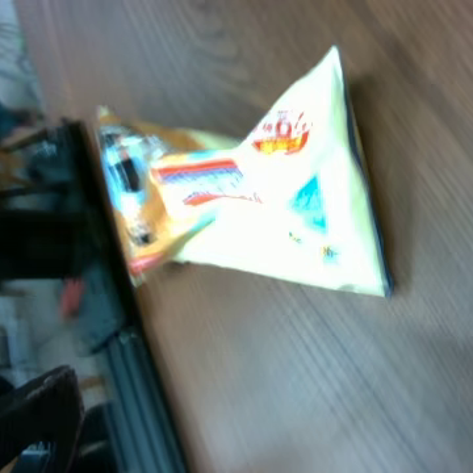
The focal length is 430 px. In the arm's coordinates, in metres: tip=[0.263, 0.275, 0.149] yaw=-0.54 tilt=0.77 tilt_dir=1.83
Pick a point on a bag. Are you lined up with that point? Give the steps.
Bag: pixel (263, 197)
Spot straight below the gripper: (460, 321)
Offset right in the image ≈ -0.109 m
Offset up in the image ≈ 0.072 m
Image right, in the arm's axes = (cos(yaw), sin(yaw)) = (cos(-0.54), sin(-0.54)) = (0.858, -0.514)
Image up, in the arm's axes = (-sin(yaw), cos(yaw)) = (0.514, 0.858)
Move = offset right × image right + offset up × image up = -0.109 × (0.858, -0.514) + 0.072 × (0.514, 0.858) = (-0.057, 0.118) m
New position = tip + move = (0.263, 0.275) + (-0.057, 0.118) = (0.206, 0.393) m
Distance to move = √((-0.057)² + 0.118²) = 0.131 m
Lined up (within 0.02 m)? 0.131 ≥ 0.02, so no
